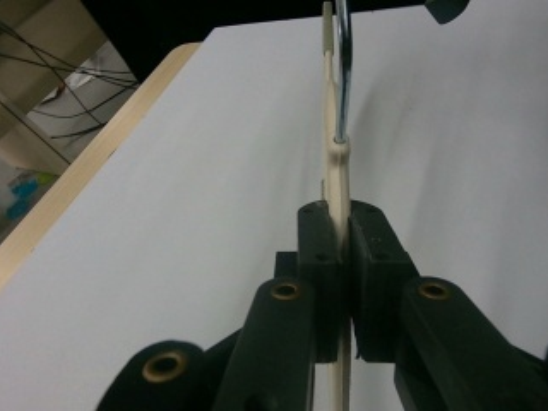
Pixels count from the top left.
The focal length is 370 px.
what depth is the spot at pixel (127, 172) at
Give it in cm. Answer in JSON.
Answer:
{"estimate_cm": 42.6}
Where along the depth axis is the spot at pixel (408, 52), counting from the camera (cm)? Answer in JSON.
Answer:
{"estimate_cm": 37.6}
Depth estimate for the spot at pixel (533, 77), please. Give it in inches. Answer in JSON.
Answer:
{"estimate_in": 11.7}
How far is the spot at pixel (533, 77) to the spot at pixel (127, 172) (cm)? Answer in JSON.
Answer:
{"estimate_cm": 41.0}
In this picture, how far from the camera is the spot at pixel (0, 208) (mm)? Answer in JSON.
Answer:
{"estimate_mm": 1809}
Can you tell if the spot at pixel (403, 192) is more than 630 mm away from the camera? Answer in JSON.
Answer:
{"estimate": false}
